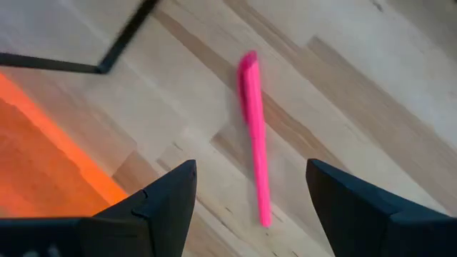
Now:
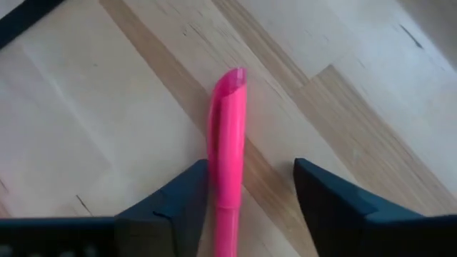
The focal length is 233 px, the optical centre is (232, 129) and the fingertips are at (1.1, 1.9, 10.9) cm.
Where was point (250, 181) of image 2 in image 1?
[270, 120]
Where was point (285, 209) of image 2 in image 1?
[295, 134]
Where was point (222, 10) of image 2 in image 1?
[237, 12]
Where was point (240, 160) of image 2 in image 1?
[260, 109]
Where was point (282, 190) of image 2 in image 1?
[291, 123]
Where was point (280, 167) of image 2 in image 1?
[288, 109]
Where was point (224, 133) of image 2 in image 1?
[249, 93]
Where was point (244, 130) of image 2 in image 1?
[260, 89]
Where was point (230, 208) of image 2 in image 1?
[260, 136]
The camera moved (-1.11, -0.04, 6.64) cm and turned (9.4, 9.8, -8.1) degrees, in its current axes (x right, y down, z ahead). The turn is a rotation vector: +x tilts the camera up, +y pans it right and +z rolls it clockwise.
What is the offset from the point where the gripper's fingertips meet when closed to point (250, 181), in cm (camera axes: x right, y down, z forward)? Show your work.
In image 1: (270, 120)
Lens distortion: small
Corrected for the turn = (270, 120) rotated by (-9.4, -9.8, 8.1) degrees = (228, 161)
Disparity in x = 228 - 250 = -22 px
Pixels from centre = 228 - 232 = -4 px
Depth = (focal length * move right - pixels from centre * move ahead) / disparity = (233 * (-1.11) - (-4) * 6.64) / (-22) = (-258.63 - (-26.56)) / (-22) = -232.07 / (-22) = 10.5 cm
Right of the camera = (x - centre x) * depth / focal length = (250 - 232) * 10.5 / 233 = 0.8 cm
Down from the camera = (y - centre y) * depth / focal length = (181 - 129) * 10.5 / 233 = 2.3 cm
From the fingertips = (right, down, depth) - fingertips = (0.8, 2.3, 10.5) - (1.1, 1.9, 10.9) = (-0.3, 0.4, -0.4) cm
Between the fingers? yes
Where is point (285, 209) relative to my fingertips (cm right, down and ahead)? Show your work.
In image 1: (295, 134)
Lens distortion: small
Corrected for the turn = (295, 134) rotated by (-9.4, -9.8, 8.1) degrees = (251, 178)
Disparity in x = 251 - 285 = -34 px
Pixels from centre = 251 - 232 = 19 px
Depth = (focal length * move right - pixels from centre * move ahead) / disparity = (233 * (-1.11) - 19 * 6.64) / (-34) = (-258.63 - 126.16) / (-34) = -384.79 / (-34) = 11.3 cm
Right of the camera = (x - centre x) * depth / focal length = (285 - 232) * 11.3 / 233 = 2.6 cm
Down from the camera = (y - centre y) * depth / focal length = (209 - 129) * 11.3 / 233 = 3.9 cm
From the fingertips = (right, down, depth) - fingertips = (2.6, 3.9, 11.3) - (1.1, 1.9, 10.9) = (1.5, 2.0, 0.4) cm
Between the fingers? no
